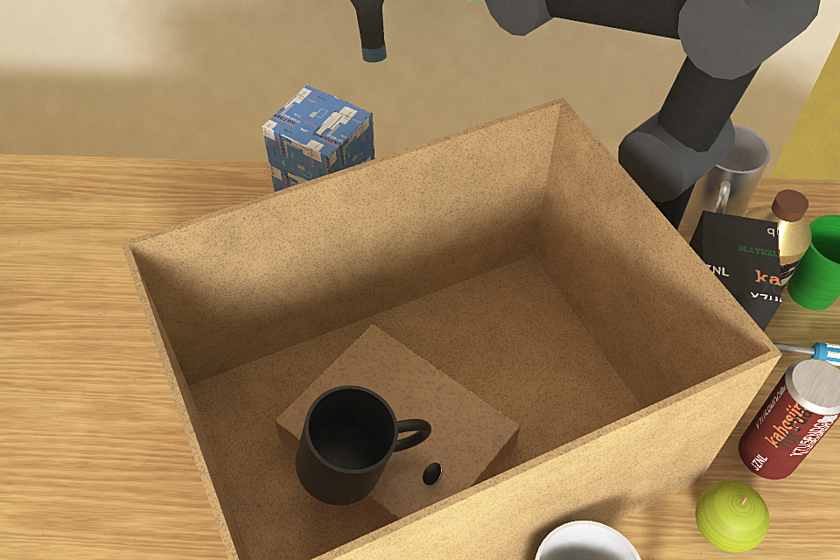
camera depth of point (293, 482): 77 cm
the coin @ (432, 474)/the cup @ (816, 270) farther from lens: The cup
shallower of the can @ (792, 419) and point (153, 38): The can @ (792, 419)
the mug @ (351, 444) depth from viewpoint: 74 cm
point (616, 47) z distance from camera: 124 cm
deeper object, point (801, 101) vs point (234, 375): Point (801, 101)
